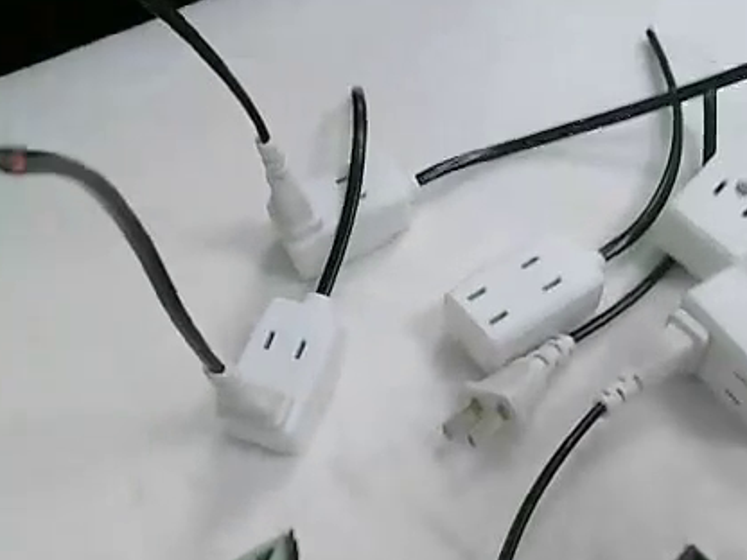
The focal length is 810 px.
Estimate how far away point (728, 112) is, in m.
0.315
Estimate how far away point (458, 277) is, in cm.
30.3
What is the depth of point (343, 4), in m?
0.373
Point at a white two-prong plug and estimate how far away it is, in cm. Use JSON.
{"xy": [273, 399], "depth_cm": 27.4}
